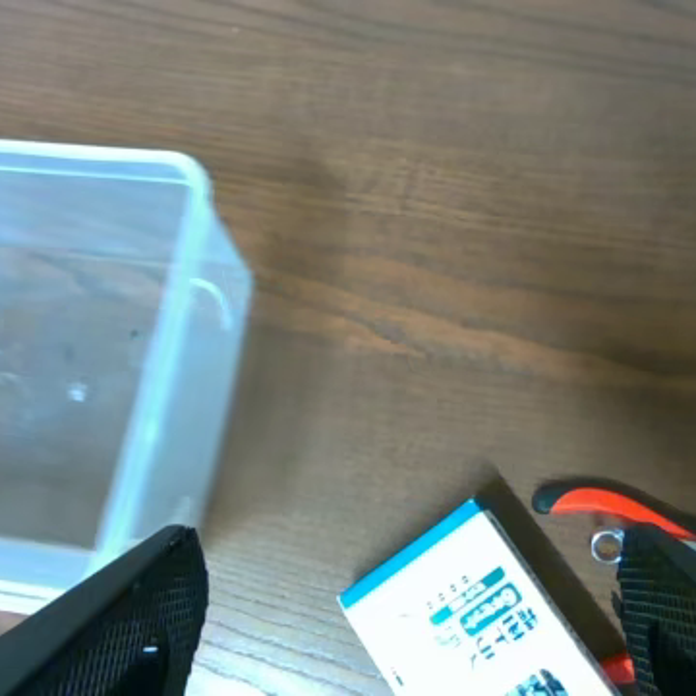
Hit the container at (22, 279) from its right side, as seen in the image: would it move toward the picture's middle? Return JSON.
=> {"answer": "no"}
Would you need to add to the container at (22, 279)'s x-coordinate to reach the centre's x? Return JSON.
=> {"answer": "yes"}
